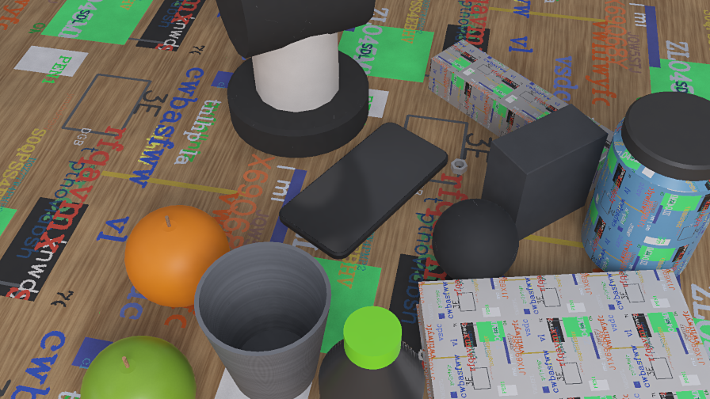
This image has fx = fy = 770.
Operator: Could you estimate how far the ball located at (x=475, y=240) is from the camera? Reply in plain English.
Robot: Seen from the camera, the ball located at (x=475, y=240) lies at a depth of 56.4 cm.
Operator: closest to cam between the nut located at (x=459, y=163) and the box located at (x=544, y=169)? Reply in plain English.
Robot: Measured from the camera, the closer of the nut located at (x=459, y=163) and the box located at (x=544, y=169) is the box.
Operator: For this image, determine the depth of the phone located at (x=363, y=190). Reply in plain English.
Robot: The estimated depth of the phone located at (x=363, y=190) from the camera is 66.7 cm.
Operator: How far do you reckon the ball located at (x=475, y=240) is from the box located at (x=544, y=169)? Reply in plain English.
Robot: The box located at (x=544, y=169) lies at a distance from the ball located at (x=475, y=240) of about 7.8 cm.
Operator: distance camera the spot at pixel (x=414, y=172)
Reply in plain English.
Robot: The camera is separated from the spot at pixel (x=414, y=172) by 68.0 cm.
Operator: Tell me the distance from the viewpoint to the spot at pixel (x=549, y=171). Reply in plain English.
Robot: The camera depth at the spot at pixel (x=549, y=171) is 58.7 cm.
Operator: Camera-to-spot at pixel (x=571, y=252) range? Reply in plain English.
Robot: Seen from the camera, the spot at pixel (x=571, y=252) lies at a depth of 63.2 cm.
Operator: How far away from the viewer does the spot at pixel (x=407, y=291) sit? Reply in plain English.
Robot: The range from the camera to the spot at pixel (x=407, y=291) is 60.7 cm.
